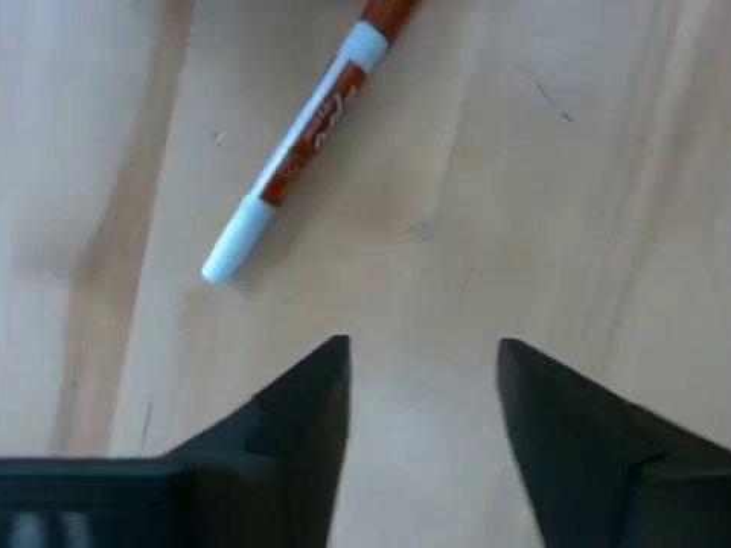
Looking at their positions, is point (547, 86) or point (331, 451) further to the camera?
point (547, 86)

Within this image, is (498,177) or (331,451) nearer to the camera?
(331,451)

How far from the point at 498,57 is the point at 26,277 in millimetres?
169

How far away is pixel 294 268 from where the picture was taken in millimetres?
160

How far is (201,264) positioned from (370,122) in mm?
71

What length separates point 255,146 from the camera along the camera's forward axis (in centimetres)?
15.7

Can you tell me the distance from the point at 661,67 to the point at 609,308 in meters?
0.074

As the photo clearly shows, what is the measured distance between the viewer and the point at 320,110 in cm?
15.0

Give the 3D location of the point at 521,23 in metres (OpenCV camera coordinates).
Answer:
(0.047, -0.075, 0.145)

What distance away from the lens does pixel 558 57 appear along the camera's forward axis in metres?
0.145

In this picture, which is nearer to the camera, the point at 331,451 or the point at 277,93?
the point at 331,451

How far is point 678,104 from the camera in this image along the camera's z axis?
5.63 inches

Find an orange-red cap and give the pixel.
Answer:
[389, 14]

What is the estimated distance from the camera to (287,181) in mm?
153

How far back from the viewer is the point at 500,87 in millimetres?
148

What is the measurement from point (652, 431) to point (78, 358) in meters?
0.173

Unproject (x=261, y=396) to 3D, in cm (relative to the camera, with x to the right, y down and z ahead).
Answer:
(-1.6, 1.8, 7.5)

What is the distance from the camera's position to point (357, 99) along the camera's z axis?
0.152 meters
